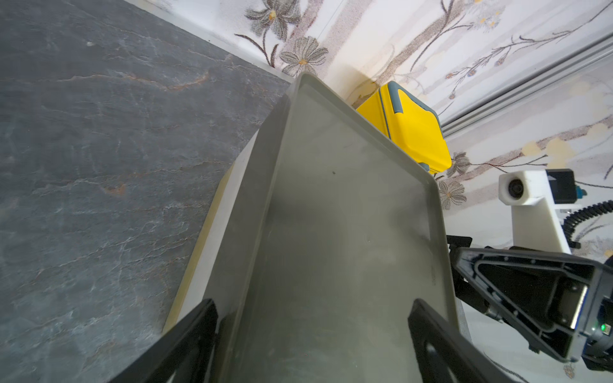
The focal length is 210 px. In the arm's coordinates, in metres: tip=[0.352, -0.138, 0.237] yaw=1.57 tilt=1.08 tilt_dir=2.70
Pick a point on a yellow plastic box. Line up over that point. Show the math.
Yellow plastic box: at (399, 115)
Going straight down, the gripper lands at: (284, 308)
Offset right in the image: about 0.261 m
Offset up in the image: about 0.304 m
Image right, in the arm's axes = (cos(yaw), sin(yaw)) = (cos(1.57), sin(1.57)) = (0.001, 1.000)
Image up, in the arm's axes = (-sin(yaw), cos(yaw)) = (-1.000, 0.001)
Move = offset right * image right + offset up * image up = 0.261 * (0.001, 1.000) + 0.304 * (-1.000, 0.001) = (-0.304, 0.261) m
Target = tip + move = (0.352, -0.138) + (-0.304, 0.261) = (0.048, 0.123) m
Distance to move = sqrt((-0.304)^2 + 0.261^2) = 0.401 m
Lined up before the move (within 0.02 m)? 0.401 >= 0.02, so no
